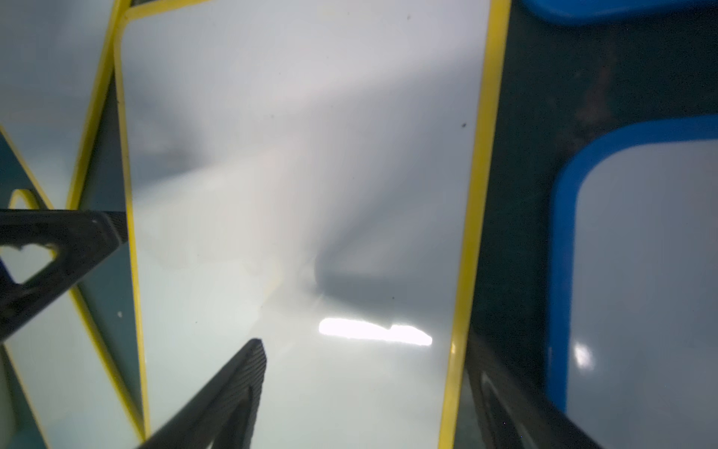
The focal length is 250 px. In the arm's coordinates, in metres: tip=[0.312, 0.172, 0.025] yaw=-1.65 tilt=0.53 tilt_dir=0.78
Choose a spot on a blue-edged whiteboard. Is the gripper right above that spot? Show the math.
Blue-edged whiteboard: at (634, 228)
Going straight down, the gripper lands at: (377, 329)
Gap right in the image ≈ 0.080 m
Gap up in the image ≈ 0.049 m
Image right, in the arm's axes = (cos(yaw), sin(yaw)) = (cos(-1.65), sin(-1.65)) = (-0.079, -0.997)
Image up, in the arm's axes = (-sin(yaw), cos(yaw)) = (0.997, -0.079)
Move = gap right × image right + gap up × image up = 0.080 × (-0.079, -0.997) + 0.049 × (0.997, -0.079) = (0.043, -0.084) m
Goal = tip + move = (0.312, 0.172) + (0.043, -0.084) = (0.355, 0.088) m
Length of the move = √(0.043² + (-0.084)²) = 0.094 m
Lined up (within 0.02 m)? 0.094 ≥ 0.02, so no
